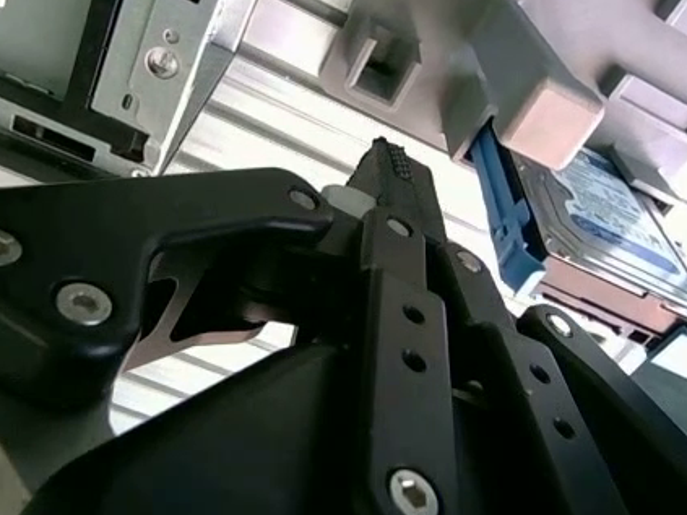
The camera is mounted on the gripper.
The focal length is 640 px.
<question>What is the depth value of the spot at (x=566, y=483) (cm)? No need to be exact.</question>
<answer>Roughly 8 cm.</answer>
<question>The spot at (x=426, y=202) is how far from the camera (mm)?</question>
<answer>Somewhere near 142 mm.</answer>
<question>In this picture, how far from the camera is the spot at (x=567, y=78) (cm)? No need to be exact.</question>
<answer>22 cm from the camera.</answer>
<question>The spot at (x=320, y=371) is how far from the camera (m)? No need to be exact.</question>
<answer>0.09 m or so.</answer>
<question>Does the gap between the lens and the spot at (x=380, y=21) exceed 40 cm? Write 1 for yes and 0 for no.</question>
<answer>0</answer>
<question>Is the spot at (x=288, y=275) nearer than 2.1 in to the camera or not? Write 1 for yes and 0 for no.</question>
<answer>0</answer>
